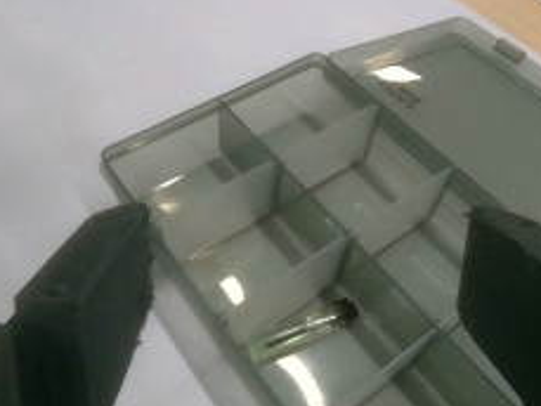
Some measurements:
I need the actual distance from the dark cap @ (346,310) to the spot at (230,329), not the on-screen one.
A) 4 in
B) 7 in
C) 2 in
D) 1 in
C
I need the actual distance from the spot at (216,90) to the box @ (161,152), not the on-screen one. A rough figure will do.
3 in
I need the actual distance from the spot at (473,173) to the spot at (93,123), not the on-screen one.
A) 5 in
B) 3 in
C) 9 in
C
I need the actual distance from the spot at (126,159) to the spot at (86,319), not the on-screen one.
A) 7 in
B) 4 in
A
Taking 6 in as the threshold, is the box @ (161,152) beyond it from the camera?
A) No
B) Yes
B
